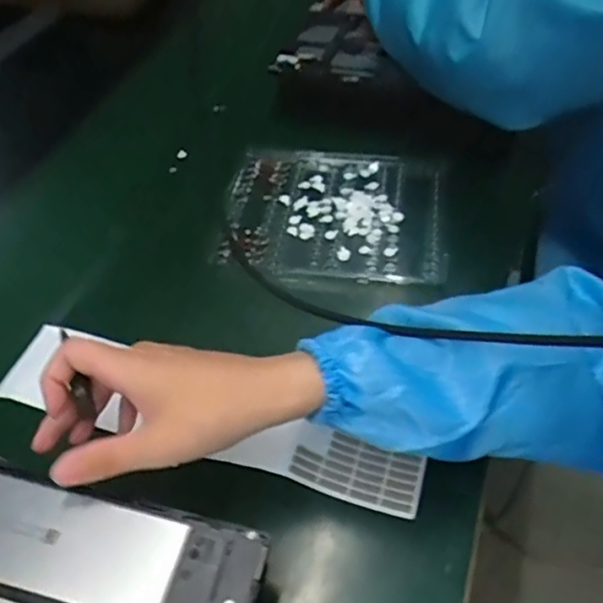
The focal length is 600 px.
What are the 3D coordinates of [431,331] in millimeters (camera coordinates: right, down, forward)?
(76, 17, 351)

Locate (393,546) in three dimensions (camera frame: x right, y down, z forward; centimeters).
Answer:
(5.7, 15.0, 36.9)

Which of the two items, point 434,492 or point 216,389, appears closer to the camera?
point 216,389

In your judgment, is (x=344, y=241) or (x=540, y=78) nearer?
(x=540, y=78)

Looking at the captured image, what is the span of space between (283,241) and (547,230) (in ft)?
0.962

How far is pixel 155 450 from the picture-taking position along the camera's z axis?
1.081ft

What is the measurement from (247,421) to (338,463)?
0.100 m

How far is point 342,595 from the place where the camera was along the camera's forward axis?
355mm

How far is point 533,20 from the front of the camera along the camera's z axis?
43.2cm

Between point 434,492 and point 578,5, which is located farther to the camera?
point 578,5

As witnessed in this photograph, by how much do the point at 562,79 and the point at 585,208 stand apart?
0.576ft

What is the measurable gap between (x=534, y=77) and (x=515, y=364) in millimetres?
258

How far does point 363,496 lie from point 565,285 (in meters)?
0.185

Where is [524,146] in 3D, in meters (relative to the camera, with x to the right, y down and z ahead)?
(0.206, -0.144, 0.559)

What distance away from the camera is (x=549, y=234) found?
25.32 inches

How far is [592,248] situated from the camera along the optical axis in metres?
0.644

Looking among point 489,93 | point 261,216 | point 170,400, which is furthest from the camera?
point 261,216

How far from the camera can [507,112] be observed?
1.708 feet

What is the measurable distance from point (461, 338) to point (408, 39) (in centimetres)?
34.1

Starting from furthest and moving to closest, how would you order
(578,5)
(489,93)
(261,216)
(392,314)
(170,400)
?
(261,216) > (489,93) > (578,5) > (392,314) > (170,400)

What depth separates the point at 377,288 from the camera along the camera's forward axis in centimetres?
50.7

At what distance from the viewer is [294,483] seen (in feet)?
1.287

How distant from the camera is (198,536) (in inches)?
12.77
